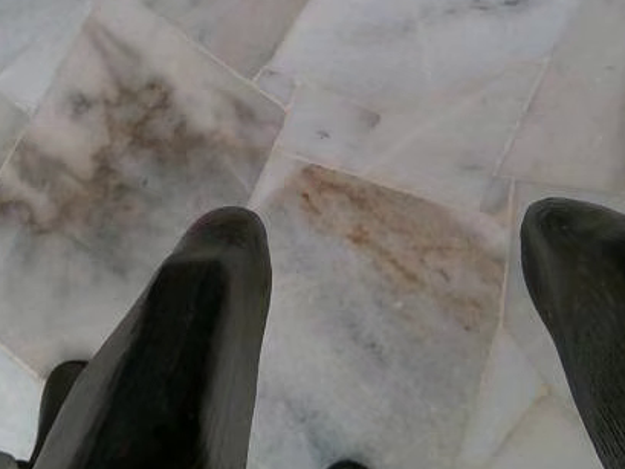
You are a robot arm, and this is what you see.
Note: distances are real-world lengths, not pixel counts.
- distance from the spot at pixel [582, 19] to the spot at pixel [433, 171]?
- about 29.0 centimeters
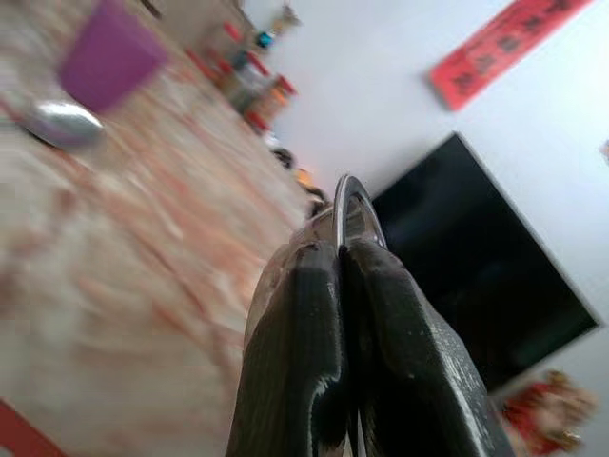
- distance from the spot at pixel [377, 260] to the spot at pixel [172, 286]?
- about 23.5 centimeters
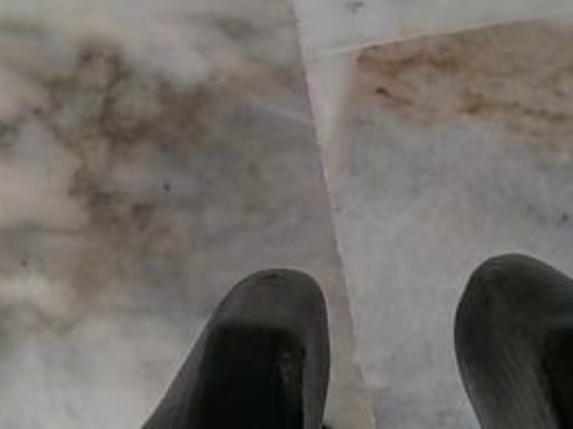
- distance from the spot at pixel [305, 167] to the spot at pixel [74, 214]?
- about 19.6 centimeters
